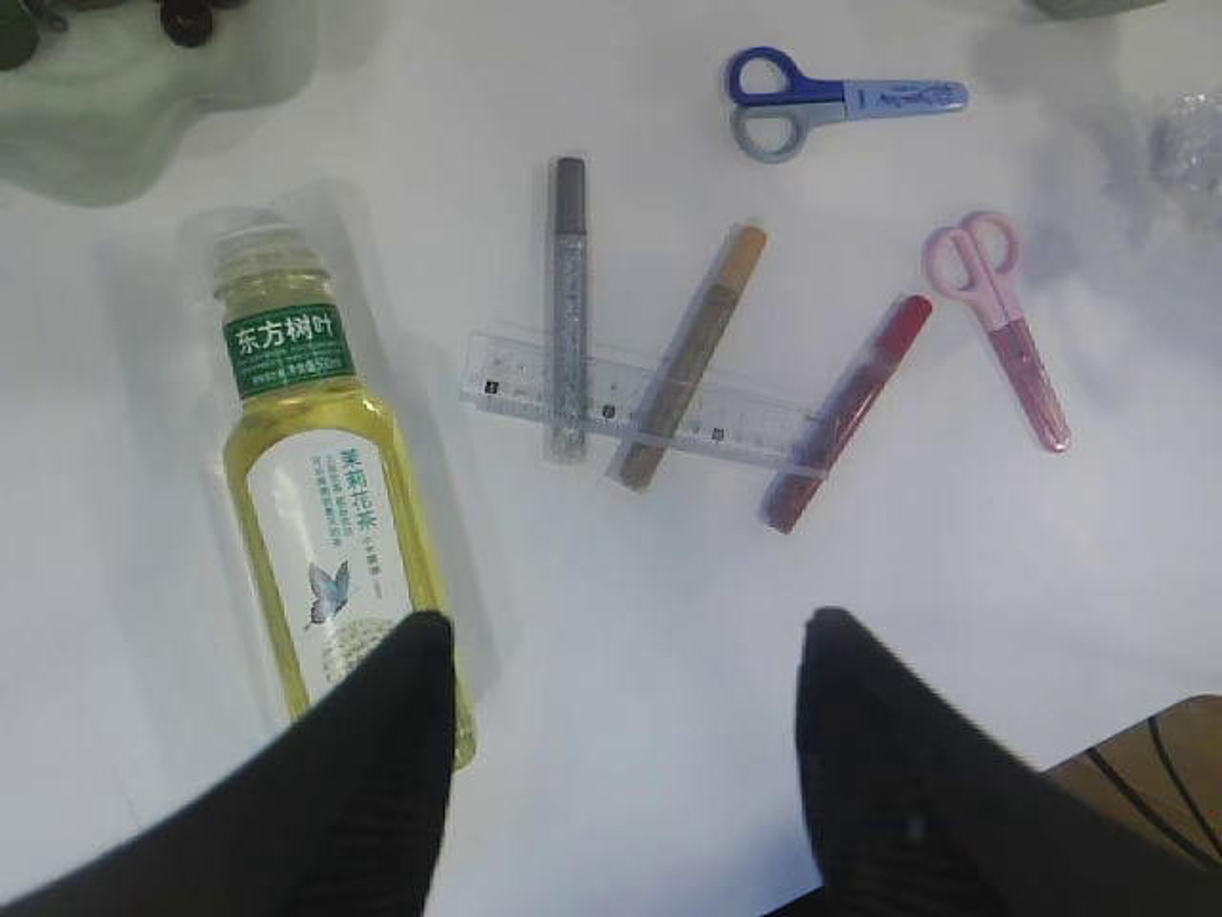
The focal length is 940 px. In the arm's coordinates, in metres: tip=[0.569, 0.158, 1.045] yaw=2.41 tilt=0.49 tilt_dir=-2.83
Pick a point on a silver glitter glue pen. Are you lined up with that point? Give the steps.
Silver glitter glue pen: at (569, 310)
Going straight down, the gripper lands at: (445, 533)
Offset right in the picture: about 0.049 m
Offset up in the picture: about 0.095 m
Picture right, in the arm's axes = (cos(yaw), sin(yaw)) = (cos(2.41), sin(2.41)) = (-0.744, 0.668)
Picture up, in the arm's axes = (-sin(yaw), cos(yaw)) = (-0.668, -0.744)
Move = offset right * picture right + offset up * picture up = 0.049 * (-0.744, 0.668) + 0.095 * (-0.668, -0.744) = (-0.100, -0.038) m
Target = tip + move = (0.569, 0.158) + (-0.100, -0.038) = (0.469, 0.120) m
Distance to move = sqrt((-0.100)^2 + (-0.038)^2) = 0.107 m
Lined up (within 0.02 m)? 0.107 >= 0.02, so no
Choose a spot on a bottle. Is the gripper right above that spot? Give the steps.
Bottle: at (325, 491)
Going straight down, the gripper lands at: (445, 533)
Offset right in the picture: about -0.046 m
Offset up in the picture: about 0.019 m
Picture right, in the arm's axes = (cos(yaw), sin(yaw)) = (cos(2.41), sin(2.41)) = (-0.744, 0.668)
Picture up, in the arm's axes = (-sin(yaw), cos(yaw)) = (-0.668, -0.744)
Move = offset right * picture right + offset up * picture up = -0.046 * (-0.744, 0.668) + 0.019 * (-0.668, -0.744) = (0.022, -0.045) m
Target = tip + move = (0.569, 0.158) + (0.022, -0.045) = (0.591, 0.113) m
Distance to move = sqrt(0.022^2 + (-0.045)^2) = 0.050 m
Lined up (within 0.02 m)? 0.050 >= 0.02, so no
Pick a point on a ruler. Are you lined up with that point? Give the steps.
Ruler: at (732, 425)
Going straight down, the gripper lands at: (445, 533)
Offset right in the picture: about 0.124 m
Offset up in the picture: about 0.048 m
Picture right, in the arm's axes = (cos(yaw), sin(yaw)) = (cos(2.41), sin(2.41)) = (-0.744, 0.668)
Picture up, in the arm's axes = (-sin(yaw), cos(yaw)) = (-0.668, -0.744)
Move = offset right * picture right + offset up * picture up = 0.124 * (-0.744, 0.668) + 0.048 * (-0.668, -0.744) = (-0.124, 0.047) m
Target = tip + move = (0.569, 0.158) + (-0.124, 0.047) = (0.445, 0.205) m
Distance to move = sqrt((-0.124)^2 + 0.047^2) = 0.133 m
Lined up (within 0.02 m)? 0.133 >= 0.02, so no
